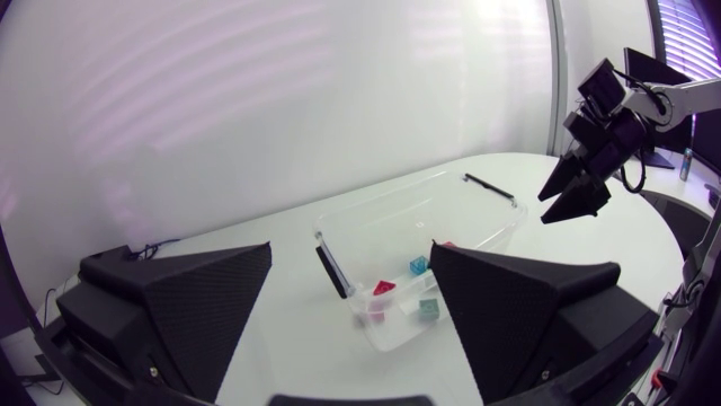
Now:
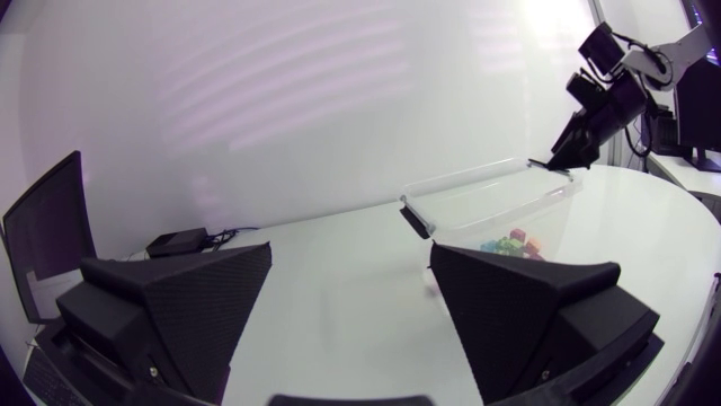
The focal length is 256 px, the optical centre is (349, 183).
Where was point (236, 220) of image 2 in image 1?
[158, 233]
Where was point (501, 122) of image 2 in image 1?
[434, 112]
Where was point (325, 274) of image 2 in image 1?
hidden
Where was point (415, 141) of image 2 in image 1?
[337, 136]
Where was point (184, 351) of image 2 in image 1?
on the gripper
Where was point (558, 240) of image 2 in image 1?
hidden
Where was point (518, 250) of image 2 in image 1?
hidden
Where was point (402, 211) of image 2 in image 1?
[318, 250]
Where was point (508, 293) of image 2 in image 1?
on the gripper
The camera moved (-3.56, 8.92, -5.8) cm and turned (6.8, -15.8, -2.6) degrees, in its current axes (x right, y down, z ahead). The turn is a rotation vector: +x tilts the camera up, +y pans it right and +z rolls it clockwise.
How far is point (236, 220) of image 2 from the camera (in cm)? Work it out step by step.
In image 1: (158, 233)
Lens distortion: too large to triangulate
Estimated depth ≈ 85.1 cm
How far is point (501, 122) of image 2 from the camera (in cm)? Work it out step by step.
In image 1: (434, 112)
Lens distortion: too large to triangulate
Estimated depth ≈ 80.2 cm
